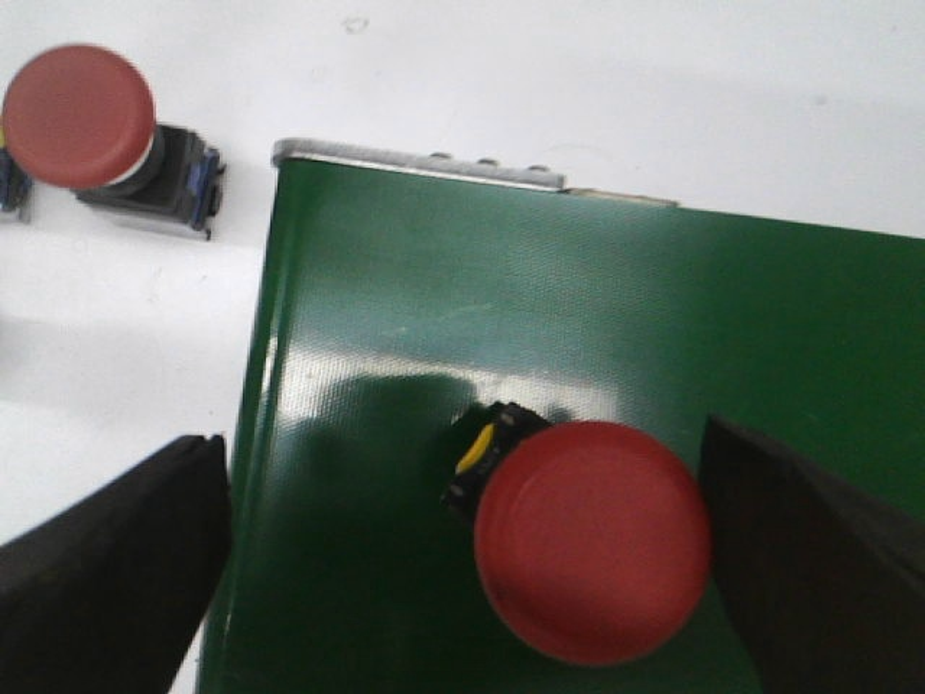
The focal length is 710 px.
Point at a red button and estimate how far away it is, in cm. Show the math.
Pixel: (593, 527)
Opposite edges: (476, 543), (710, 543)
Apparent size = 710 - 476 = 234 px
Actual size ≈ 3.7 cm
Depth = focal length · actual size / apparent size = 710 · 3.7 / 234 = 11.2 cm
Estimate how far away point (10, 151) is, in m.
0.18
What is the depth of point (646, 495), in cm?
11.2
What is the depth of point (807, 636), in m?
0.08
